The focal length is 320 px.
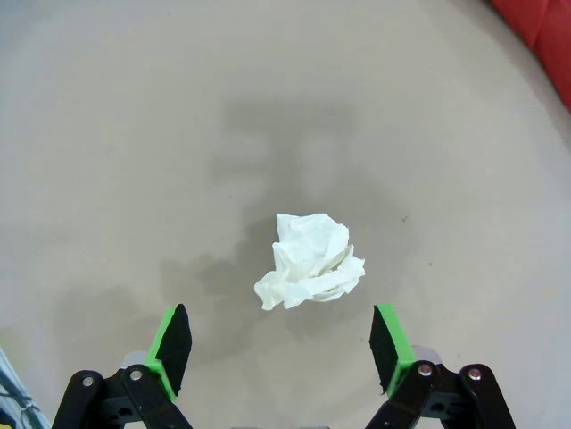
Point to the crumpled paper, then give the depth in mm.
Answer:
(310, 262), 163 mm

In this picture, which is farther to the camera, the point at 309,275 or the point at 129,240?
the point at 129,240

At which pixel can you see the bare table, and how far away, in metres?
[107,134], 0.184 metres

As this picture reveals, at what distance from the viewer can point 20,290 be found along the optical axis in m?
0.198

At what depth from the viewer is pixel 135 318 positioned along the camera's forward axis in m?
0.203

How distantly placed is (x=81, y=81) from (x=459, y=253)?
11.35 inches

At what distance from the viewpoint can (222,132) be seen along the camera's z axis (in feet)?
0.614

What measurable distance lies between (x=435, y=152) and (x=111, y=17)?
242 millimetres

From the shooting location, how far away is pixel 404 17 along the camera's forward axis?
0.178 m

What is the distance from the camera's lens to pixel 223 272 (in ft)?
0.654

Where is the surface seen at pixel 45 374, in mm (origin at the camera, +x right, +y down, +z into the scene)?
(-216, 137, 210)

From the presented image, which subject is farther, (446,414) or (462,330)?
(462,330)

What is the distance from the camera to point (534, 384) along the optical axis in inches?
9.00

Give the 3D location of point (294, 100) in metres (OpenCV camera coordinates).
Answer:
(0.005, -0.073, 0.186)

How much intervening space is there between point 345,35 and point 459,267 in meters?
0.174

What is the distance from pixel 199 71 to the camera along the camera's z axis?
7.12 inches

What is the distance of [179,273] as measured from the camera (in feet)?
0.652

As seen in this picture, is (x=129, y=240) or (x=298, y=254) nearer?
(x=298, y=254)

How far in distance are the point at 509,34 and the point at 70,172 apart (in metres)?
0.344
